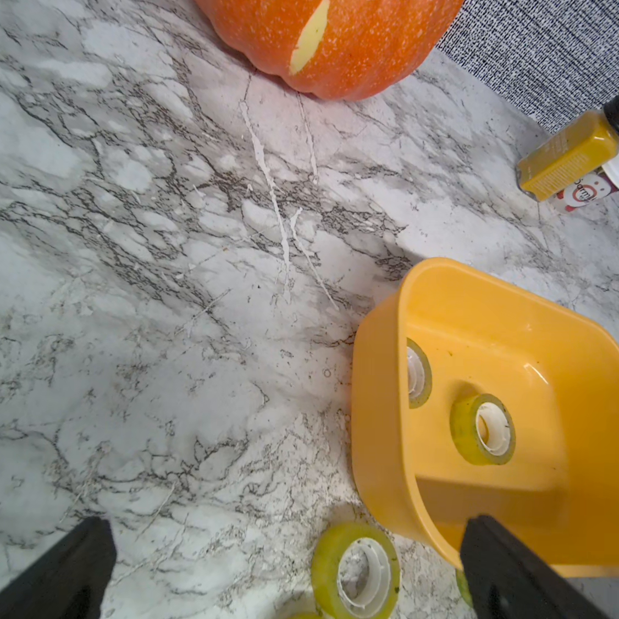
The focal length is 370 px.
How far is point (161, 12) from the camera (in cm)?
26.5
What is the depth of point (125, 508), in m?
0.171
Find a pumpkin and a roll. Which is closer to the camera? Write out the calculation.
Pumpkin: at (341, 41), depth ≈ 23.3 cm
Roll: at (359, 607), depth ≈ 19.3 cm
Comparison: 19.3 < 23.3
Closer: roll
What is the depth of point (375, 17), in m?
0.227
